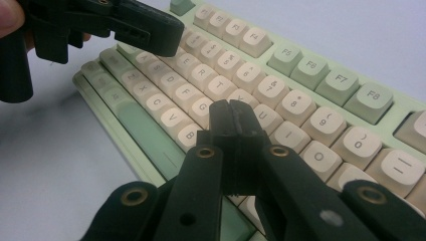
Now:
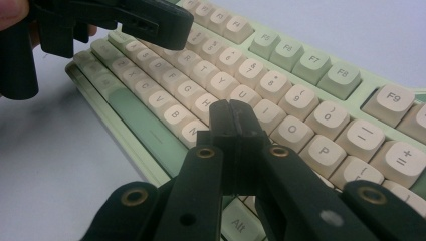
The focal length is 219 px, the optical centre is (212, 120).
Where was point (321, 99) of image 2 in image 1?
[348, 123]
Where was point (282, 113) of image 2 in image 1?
[307, 138]
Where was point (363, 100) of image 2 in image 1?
[396, 125]
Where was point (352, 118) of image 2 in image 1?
[384, 146]
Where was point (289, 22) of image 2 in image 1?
[306, 32]
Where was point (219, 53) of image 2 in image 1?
[236, 68]
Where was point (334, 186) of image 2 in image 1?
hidden
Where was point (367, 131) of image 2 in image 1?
[404, 163]
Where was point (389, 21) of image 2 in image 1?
[415, 33]
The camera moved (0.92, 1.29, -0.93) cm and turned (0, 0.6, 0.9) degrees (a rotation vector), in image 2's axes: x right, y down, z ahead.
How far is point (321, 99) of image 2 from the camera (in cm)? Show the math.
In image 1: (348, 123)
Lens distortion: small
With the camera's turn undone = (348, 123) rotated by (0, -0.6, -0.9) degrees = (345, 121)
Shift in x = 345 - 321 = 24 px
Pixels from centre = 345 - 212 = 133 px
Depth = (focal length · move right - pixels from centre · move ahead) / shift = (219 · 0.92 - 133 · (-0.93)) / 24 = (201.48 - (-123.69)) / 24 = 325.17 / 24 = 13.5 cm
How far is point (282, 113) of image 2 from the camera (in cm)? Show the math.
In image 1: (307, 138)
Lens distortion: small
With the camera's turn undone = (307, 138) rotated by (0, -0.6, -0.9) degrees = (305, 136)
Shift in x = 305 - 282 = 23 px
Pixels from centre = 305 - 212 = 93 px
Depth = (focal length · move right - pixels from centre · move ahead) / shift = (219 · 0.92 - 93 · (-0.93)) / 23 = (201.48 - (-86.49)) / 23 = 287.97 / 23 = 12.5 cm
